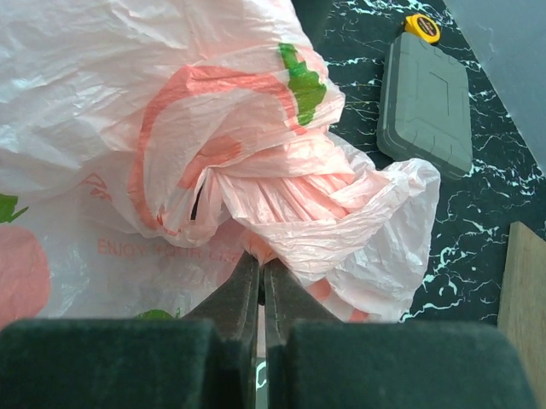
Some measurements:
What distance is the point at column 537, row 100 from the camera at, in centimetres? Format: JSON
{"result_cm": 59.8}
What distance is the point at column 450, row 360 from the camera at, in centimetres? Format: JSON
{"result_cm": 3.2}
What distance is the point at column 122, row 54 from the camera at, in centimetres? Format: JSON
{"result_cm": 9.6}
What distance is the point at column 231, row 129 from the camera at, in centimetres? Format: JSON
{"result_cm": 10.2}
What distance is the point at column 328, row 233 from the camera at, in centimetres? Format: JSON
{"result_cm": 11.4}
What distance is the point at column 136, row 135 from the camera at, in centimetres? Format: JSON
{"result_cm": 10.4}
